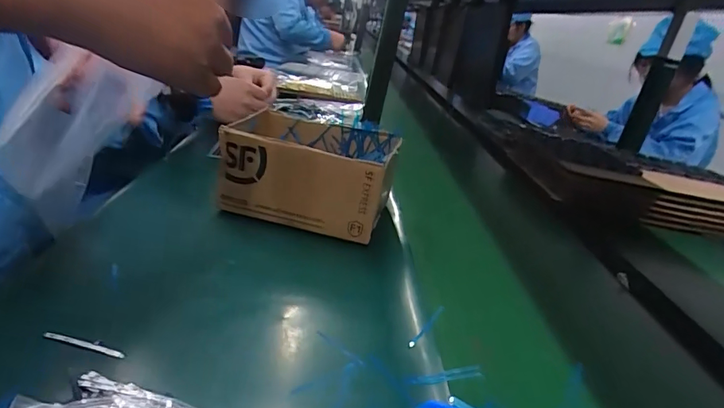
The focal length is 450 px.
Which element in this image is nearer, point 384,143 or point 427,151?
point 384,143

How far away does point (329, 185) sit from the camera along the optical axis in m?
0.516

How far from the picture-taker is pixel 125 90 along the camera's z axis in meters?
0.394

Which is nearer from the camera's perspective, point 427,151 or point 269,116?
point 269,116

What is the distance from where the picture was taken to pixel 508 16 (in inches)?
60.83

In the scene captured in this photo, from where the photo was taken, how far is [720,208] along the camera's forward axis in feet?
2.967

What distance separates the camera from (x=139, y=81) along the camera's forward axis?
37.7 centimetres

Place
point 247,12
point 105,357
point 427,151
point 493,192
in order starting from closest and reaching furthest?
point 105,357
point 427,151
point 493,192
point 247,12

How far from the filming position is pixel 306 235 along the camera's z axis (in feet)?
1.782

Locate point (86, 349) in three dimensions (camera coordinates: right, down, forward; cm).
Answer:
(-19.9, 10.5, 32.9)

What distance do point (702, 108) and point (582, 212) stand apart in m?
1.127

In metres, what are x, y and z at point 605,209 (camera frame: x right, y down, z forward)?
(0.492, 0.011, 0.915)

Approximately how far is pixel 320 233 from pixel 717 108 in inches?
70.24

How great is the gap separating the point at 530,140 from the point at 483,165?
0.141 m

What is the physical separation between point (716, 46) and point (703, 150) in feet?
1.194

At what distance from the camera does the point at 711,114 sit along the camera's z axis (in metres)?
1.652

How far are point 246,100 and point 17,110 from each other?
498 millimetres

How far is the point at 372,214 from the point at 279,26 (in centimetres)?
218.1

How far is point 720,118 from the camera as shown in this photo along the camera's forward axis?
5.465ft

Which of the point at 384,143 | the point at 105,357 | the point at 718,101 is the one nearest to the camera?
the point at 105,357

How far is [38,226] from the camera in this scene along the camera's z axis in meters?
0.398

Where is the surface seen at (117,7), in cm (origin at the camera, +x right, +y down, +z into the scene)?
(-14.7, -11.8, 27.1)

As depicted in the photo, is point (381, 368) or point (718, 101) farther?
point (718, 101)
